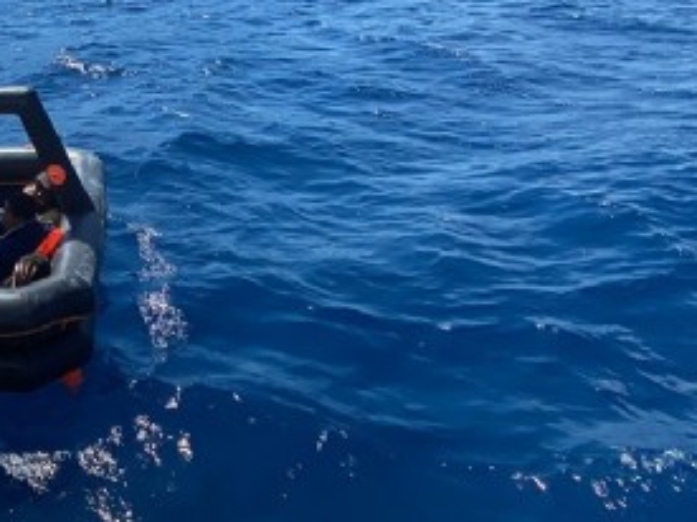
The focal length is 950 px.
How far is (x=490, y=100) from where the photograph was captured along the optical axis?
16.5 metres

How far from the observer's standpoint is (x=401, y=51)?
2068 cm

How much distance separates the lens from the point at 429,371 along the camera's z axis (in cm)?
783

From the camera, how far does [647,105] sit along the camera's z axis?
15991 mm

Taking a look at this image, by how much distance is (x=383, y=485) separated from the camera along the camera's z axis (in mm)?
6358

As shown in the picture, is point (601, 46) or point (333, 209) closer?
point (333, 209)

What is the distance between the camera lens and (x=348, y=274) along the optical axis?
9.56 metres

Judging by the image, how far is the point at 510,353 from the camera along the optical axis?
815 centimetres

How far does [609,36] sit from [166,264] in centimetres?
1496

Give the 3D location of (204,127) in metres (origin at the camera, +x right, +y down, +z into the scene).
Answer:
(-2.21, -2.04, 14.41)

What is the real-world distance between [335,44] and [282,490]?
668 inches

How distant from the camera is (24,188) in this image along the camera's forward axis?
27.9 ft

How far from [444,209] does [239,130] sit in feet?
14.3

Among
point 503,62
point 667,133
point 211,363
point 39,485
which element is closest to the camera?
point 39,485

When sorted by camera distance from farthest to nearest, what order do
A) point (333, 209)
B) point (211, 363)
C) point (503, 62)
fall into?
point (503, 62)
point (333, 209)
point (211, 363)

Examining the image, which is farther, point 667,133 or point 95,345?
point 667,133

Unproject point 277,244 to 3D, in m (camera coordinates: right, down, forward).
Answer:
(-0.77, -0.18, 10.27)

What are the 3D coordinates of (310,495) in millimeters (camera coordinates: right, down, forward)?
(-257, 1506, 6207)

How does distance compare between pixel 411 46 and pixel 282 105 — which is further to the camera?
pixel 411 46

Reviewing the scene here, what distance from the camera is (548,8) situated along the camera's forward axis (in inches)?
1031

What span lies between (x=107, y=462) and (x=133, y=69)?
1429 cm

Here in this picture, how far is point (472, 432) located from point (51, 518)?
3002 mm

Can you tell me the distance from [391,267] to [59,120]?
308 inches
